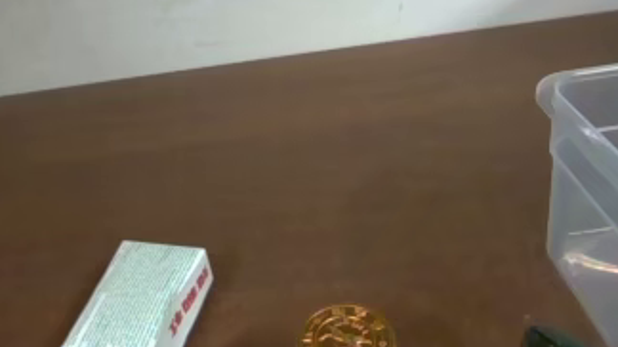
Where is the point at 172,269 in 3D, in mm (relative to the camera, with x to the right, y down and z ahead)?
(-72, 50, 319)

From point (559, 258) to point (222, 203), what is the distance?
0.667 ft

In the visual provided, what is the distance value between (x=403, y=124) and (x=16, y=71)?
0.391 metres

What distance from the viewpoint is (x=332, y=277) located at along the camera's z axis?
35.2 cm

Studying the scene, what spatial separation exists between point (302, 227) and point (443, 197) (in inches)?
3.61

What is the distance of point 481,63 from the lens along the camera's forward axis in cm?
56.0

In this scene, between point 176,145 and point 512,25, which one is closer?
point 176,145

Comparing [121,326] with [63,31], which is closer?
[121,326]

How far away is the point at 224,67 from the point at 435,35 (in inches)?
8.26

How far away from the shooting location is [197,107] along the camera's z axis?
540 mm

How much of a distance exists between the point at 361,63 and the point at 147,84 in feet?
0.680

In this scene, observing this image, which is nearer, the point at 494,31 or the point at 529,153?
the point at 529,153

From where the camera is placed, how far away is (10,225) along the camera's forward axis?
1.360 ft

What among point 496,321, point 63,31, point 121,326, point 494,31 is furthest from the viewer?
point 494,31

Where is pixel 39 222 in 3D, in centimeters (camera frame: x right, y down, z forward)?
(-18.9, 3.4, 41.4)

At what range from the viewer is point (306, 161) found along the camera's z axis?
45.3cm

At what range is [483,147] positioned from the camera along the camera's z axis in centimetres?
44.9

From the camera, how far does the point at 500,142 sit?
1.492ft

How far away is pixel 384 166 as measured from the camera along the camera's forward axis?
0.441m

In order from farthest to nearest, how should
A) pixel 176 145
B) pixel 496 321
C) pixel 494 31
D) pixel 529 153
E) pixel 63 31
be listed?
pixel 494 31 → pixel 63 31 → pixel 176 145 → pixel 529 153 → pixel 496 321

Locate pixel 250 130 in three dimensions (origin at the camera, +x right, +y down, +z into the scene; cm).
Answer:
(-4.8, -3.5, 49.8)

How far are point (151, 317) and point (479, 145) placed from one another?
0.873 ft

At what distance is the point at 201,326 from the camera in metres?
0.326
